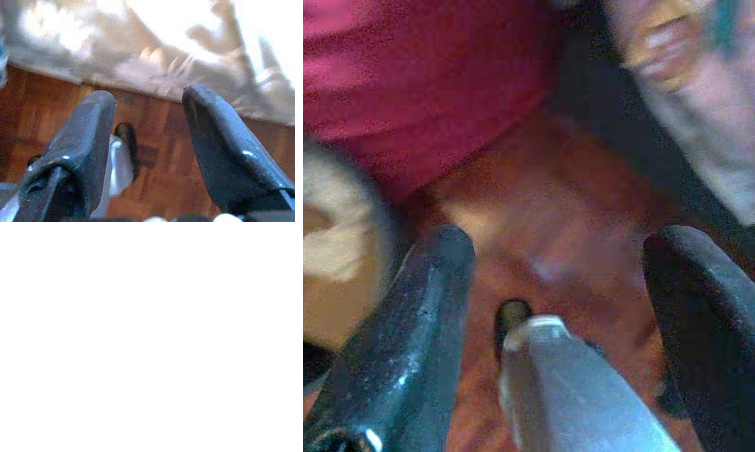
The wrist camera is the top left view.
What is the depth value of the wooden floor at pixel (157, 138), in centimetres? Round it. 70 cm.
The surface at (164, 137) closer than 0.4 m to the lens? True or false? False.
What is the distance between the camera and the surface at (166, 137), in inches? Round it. 28 in.
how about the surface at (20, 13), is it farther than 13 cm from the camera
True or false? True.
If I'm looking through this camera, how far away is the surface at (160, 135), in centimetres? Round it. 70 cm.
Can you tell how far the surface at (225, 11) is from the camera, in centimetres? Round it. 25 cm.
